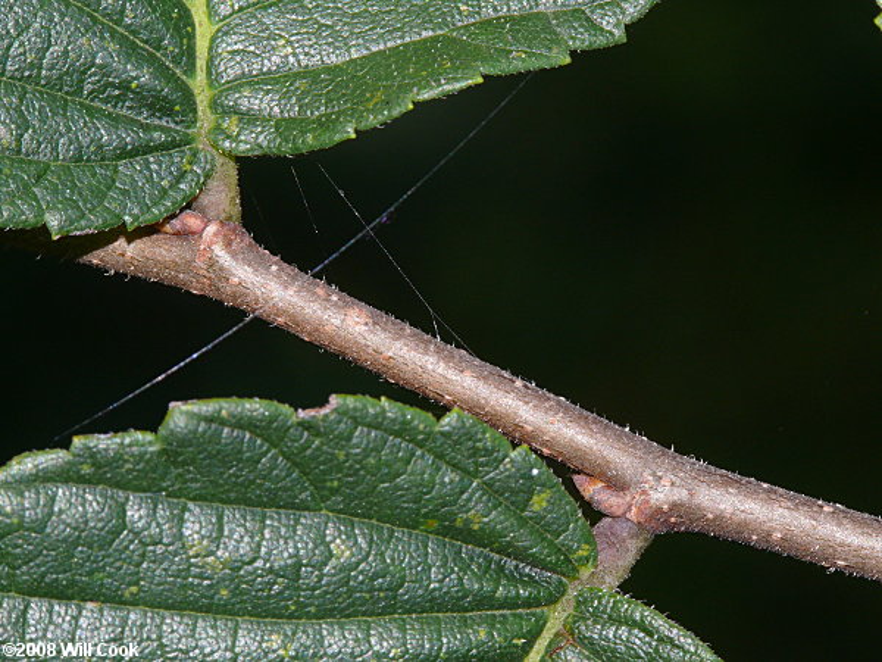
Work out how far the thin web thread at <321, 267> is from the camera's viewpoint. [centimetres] 6.0
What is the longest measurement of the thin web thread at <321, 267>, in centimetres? 2.2
